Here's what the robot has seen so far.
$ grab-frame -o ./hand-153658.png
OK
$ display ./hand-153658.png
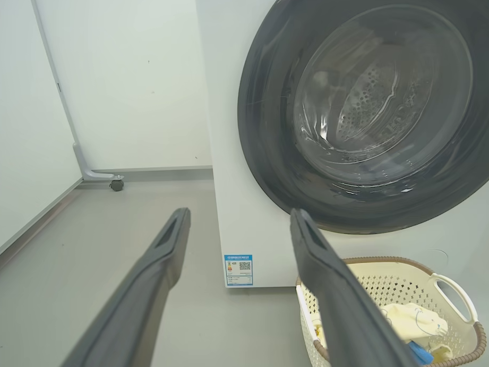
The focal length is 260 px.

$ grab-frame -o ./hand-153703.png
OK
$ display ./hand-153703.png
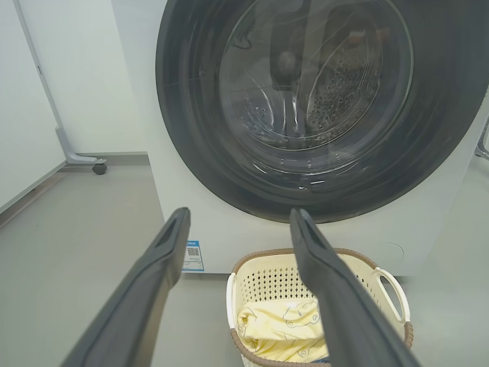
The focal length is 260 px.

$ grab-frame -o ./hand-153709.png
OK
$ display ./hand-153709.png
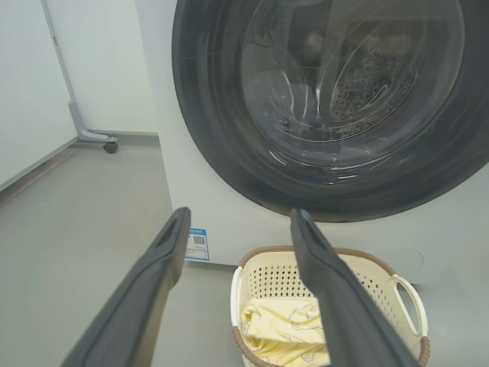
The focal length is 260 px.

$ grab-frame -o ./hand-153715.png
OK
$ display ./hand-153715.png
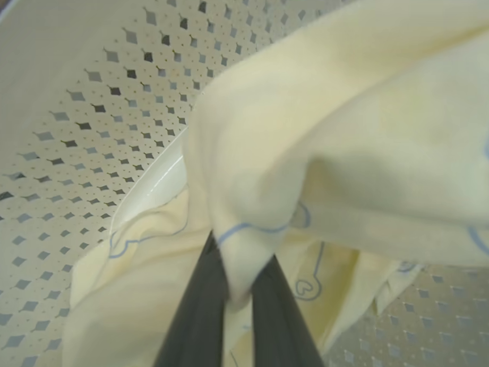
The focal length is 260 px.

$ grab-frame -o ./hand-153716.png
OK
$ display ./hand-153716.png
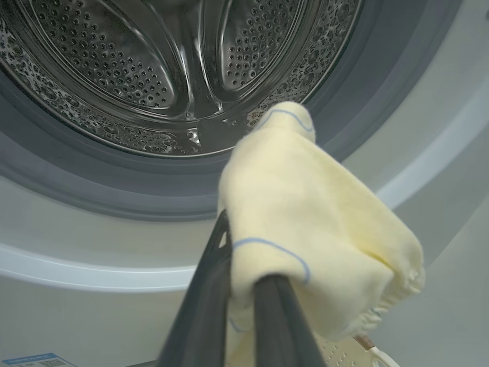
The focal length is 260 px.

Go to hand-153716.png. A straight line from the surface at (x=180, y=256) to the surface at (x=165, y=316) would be 3.6 in long.
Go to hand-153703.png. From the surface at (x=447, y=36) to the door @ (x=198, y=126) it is 14.6 in.
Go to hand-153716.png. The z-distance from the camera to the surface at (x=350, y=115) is 8.3 in.
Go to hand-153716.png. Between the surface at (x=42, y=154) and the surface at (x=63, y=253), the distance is 3.9 in.
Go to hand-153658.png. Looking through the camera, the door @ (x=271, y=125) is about 17.0 in away.
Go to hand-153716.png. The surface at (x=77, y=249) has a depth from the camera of 9.0 in.
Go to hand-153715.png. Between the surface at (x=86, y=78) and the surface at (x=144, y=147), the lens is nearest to the surface at (x=86, y=78).
